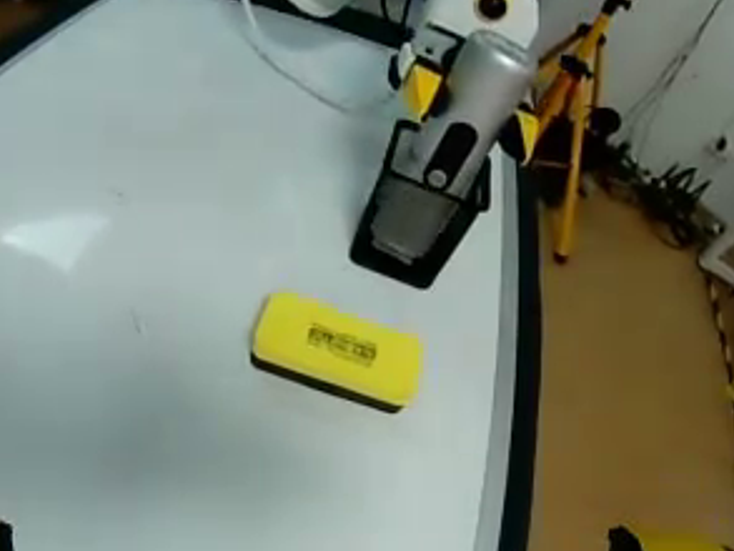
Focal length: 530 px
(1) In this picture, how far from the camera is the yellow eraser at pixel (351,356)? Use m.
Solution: Its depth is about 0.338 m.
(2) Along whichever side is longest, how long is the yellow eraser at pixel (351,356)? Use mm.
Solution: Around 110 mm long.
